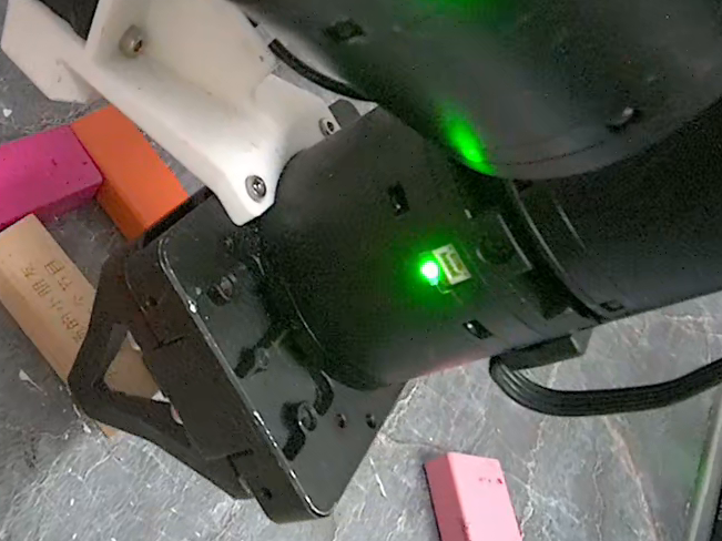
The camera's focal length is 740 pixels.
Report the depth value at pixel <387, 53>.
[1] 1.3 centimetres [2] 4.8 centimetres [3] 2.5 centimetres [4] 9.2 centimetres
4
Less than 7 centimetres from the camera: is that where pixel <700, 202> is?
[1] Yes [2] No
2
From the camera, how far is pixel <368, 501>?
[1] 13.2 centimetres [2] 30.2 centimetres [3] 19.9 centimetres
2
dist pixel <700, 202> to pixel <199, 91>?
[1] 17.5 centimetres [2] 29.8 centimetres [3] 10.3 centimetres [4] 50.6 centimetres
3
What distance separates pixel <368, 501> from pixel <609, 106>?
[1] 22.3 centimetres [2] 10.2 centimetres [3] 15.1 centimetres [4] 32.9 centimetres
1
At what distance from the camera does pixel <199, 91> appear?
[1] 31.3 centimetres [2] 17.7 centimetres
2
